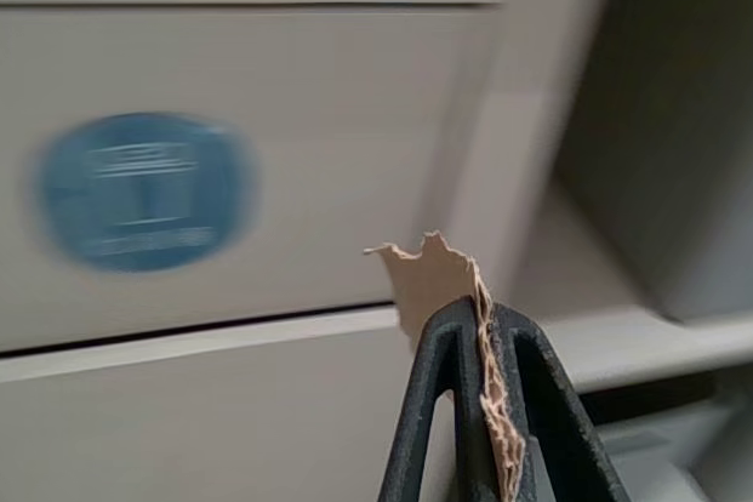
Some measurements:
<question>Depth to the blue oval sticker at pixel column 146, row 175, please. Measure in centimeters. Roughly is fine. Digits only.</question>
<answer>37</answer>
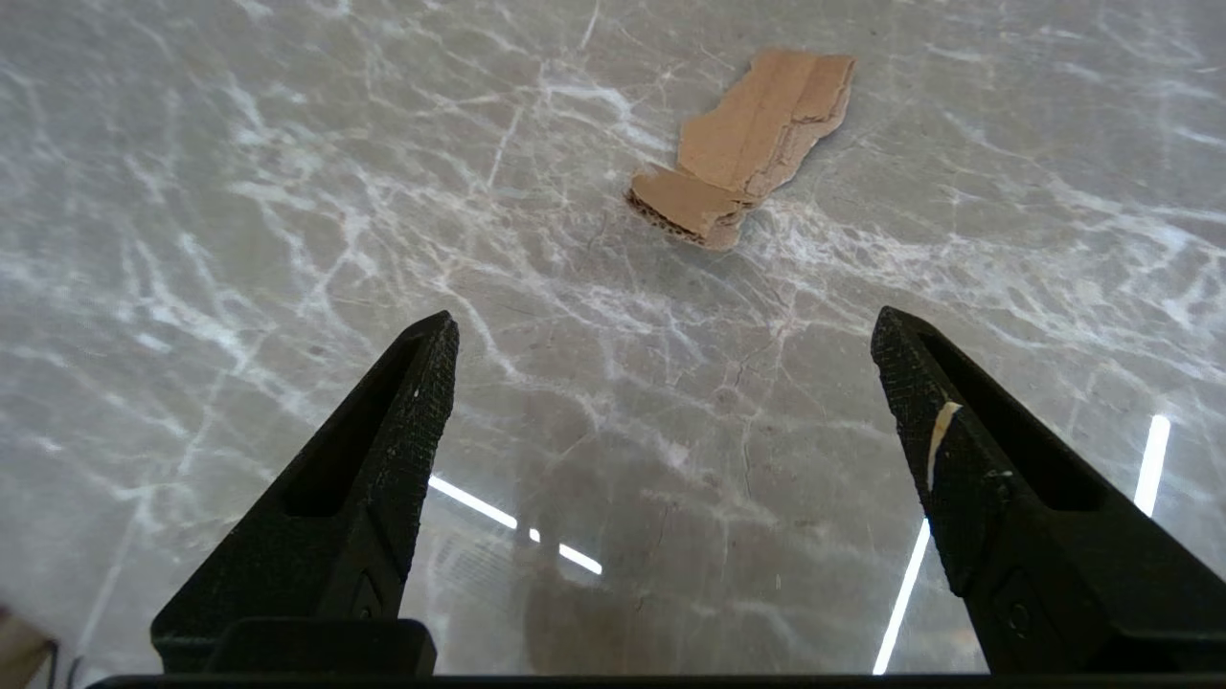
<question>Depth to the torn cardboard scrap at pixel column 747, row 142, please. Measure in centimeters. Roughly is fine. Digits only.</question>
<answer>19</answer>
